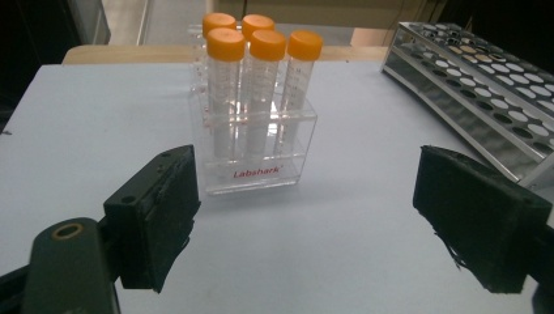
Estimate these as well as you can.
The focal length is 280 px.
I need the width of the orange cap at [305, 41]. about 0.8 inches
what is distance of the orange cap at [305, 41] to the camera about 6.5 inches
